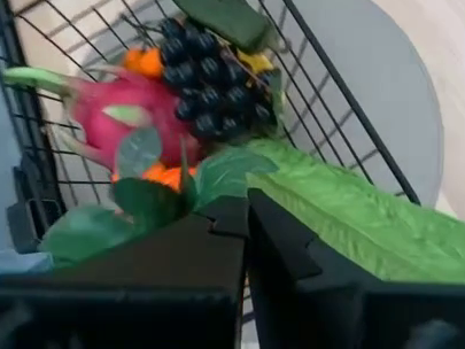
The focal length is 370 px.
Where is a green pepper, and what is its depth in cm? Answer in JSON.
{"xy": [210, 5], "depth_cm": 28.5}
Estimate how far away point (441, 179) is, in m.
0.317
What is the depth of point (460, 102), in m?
0.326
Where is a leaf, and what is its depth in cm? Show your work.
Location: (139, 149)
Opposite edges: (117, 152), (161, 152)
Apparent size = 161 - 117 = 44 px
True size ≈ 3.2 cm
Distance from the camera = focal length × true size / apparent size = 370 × 3.2 / 44 = 26.9 cm
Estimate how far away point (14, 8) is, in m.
0.471
